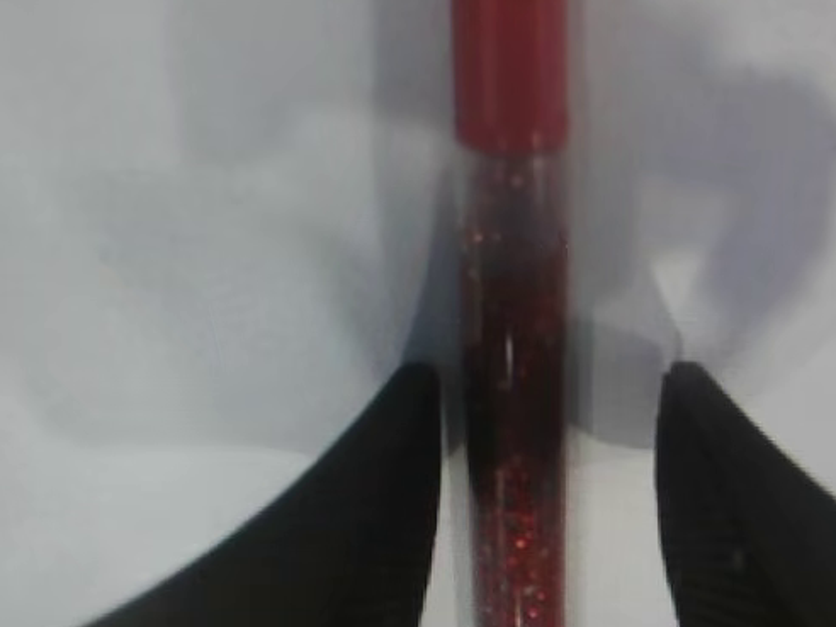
Relative to the gripper, how far over to the left or right is the red glue stick at column 508, row 248?
Answer:
left: 0.6 cm
